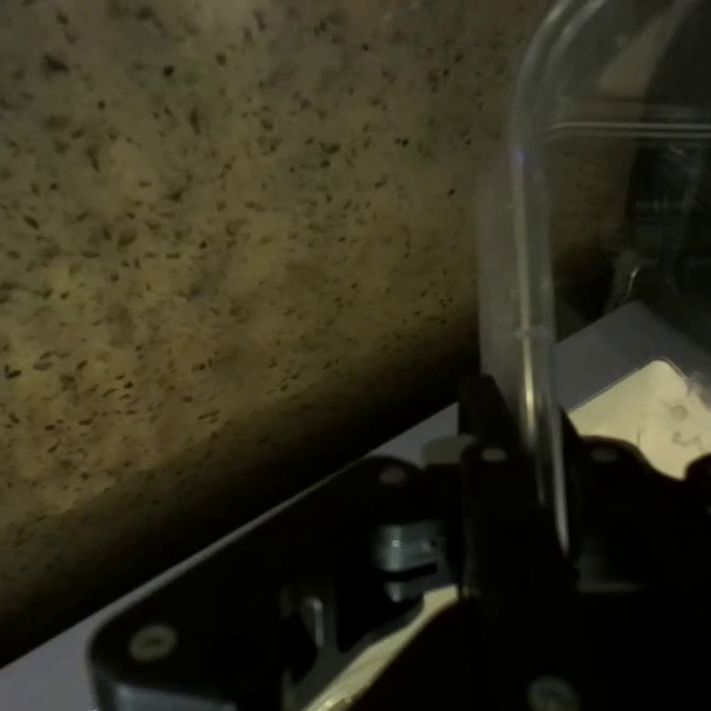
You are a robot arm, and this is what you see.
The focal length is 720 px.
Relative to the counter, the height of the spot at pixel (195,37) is 0.000 m.
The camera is 0.163 m above the counter.
